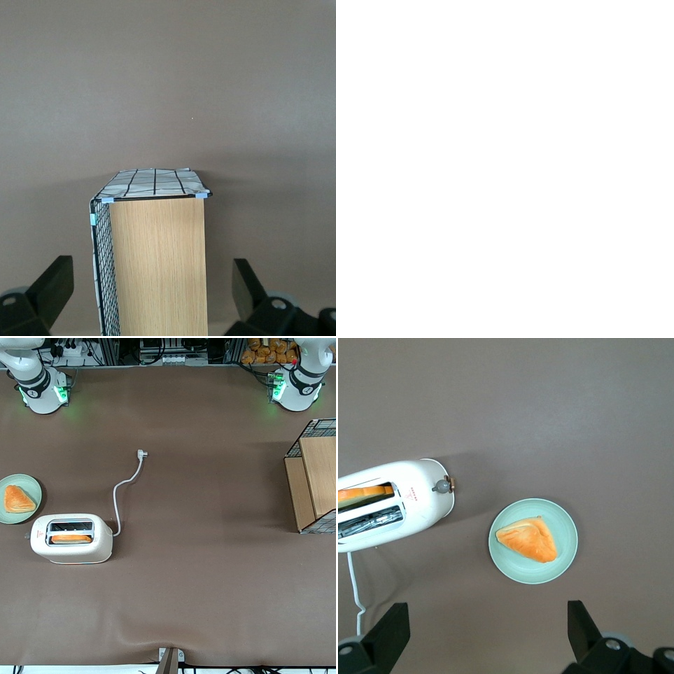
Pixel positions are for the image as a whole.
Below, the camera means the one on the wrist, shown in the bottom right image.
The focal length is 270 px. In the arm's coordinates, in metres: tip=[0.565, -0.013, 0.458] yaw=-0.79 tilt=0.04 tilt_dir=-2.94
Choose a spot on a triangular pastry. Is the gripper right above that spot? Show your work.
Triangular pastry: at (527, 538)
Where the gripper would land: (508, 496)
Error right in the picture: about 0.039 m
Error up in the picture: about -0.085 m
Picture right, in the arm's axes = (cos(yaw), sin(yaw)) = (cos(-0.79), sin(-0.79)) = (0.704, -0.710)
Picture up, in the arm's axes = (-sin(yaw), cos(yaw)) = (0.710, 0.704)
Move = error right * picture right + error up * picture up = 0.039 * (0.704, -0.710) + (-0.085) * (0.710, 0.704) = (-0.033, -0.088) m
New position = tip + move = (0.565, -0.013) + (-0.033, -0.088) = (0.532, -0.101) m
Length of the move = sqrt((-0.033)^2 + (-0.088)^2) = 0.094 m
Lined up (within 0.02 m)? 0.094 >= 0.02, so no
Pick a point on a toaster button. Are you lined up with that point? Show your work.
Toaster button: at (443, 486)
Where the gripper would land: (508, 496)
Error right in the picture: about -0.108 m
Error up in the picture: about 0.039 m
Picture right, in the arm's axes = (cos(yaw), sin(yaw)) = (cos(-0.79), sin(-0.79)) = (0.704, -0.710)
Picture up, in the arm's axes = (-sin(yaw), cos(yaw)) = (0.710, 0.704)
Move = error right * picture right + error up * picture up = -0.108 * (0.704, -0.710) + 0.039 * (0.710, 0.704) = (-0.048, 0.104) m
New position = tip + move = (0.565, -0.013) + (-0.048, 0.104) = (0.517, 0.091) m
Length of the move = sqrt((-0.048)^2 + 0.104^2) = 0.115 m
Lined up (within 0.02 m)? 0.115 >= 0.02, so no
